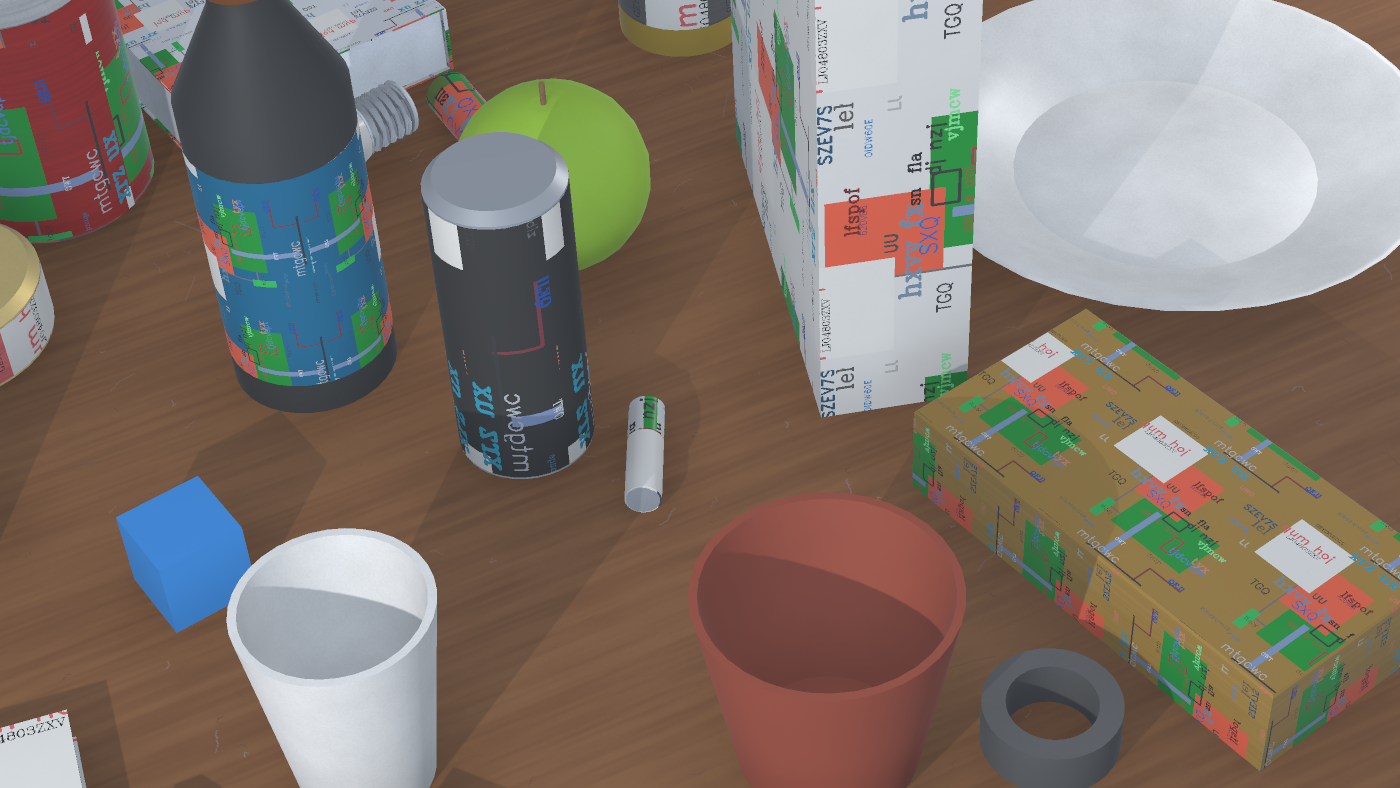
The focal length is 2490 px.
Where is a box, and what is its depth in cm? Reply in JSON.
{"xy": [1170, 533], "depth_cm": 87.3}
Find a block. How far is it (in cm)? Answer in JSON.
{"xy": [185, 552], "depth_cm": 89.6}
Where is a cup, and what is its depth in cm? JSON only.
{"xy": [827, 631], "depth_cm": 86.9}
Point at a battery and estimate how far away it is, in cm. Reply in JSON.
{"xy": [645, 454], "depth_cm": 95.0}
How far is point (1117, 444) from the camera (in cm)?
90.6
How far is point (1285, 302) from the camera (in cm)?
101.7
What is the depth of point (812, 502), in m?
0.838
